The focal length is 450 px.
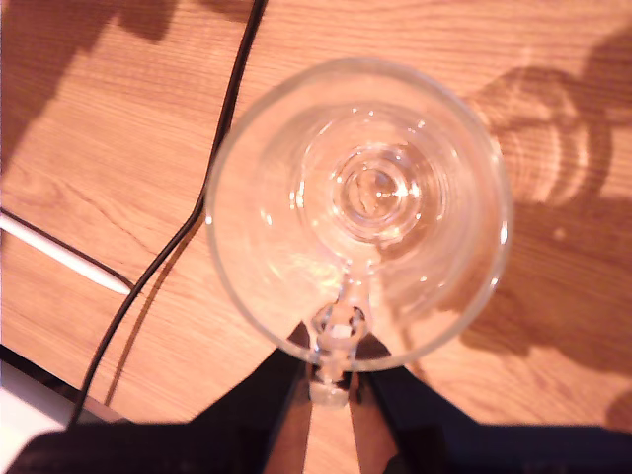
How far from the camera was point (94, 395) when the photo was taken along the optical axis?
27.5cm

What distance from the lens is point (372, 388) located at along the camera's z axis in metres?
0.09

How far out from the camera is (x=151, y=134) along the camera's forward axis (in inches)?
9.58

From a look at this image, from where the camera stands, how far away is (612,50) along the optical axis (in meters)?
0.17

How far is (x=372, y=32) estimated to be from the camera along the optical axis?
0.20m

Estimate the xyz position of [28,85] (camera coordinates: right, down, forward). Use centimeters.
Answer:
(-17.5, -9.1, 26.9)

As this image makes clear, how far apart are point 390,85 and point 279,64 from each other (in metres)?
0.06

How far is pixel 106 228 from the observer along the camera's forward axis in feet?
0.85

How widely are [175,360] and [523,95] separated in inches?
8.61

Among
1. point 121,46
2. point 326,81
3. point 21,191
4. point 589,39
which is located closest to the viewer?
point 589,39

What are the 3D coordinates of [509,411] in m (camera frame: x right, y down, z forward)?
(0.081, 0.076, 0.196)

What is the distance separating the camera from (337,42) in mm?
205

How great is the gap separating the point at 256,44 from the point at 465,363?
0.18 meters

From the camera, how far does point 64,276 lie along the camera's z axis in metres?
0.27

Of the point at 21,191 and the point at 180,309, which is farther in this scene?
the point at 21,191

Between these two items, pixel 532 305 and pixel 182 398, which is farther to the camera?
pixel 182 398

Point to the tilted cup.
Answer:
[360, 197]

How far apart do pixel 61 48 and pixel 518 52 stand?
0.24 m
